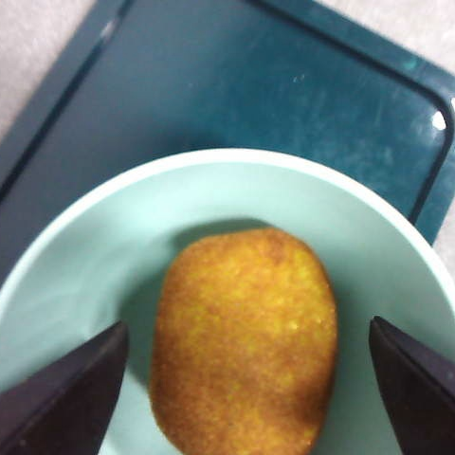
Gripper pointing at the mint-green bowl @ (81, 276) with under 2cm of offset from its axis? -> nope
Which way, and how far, should the hand shift sideways to be centered on the golden oval fruit, in cm? Count right as positive. -> -0.3
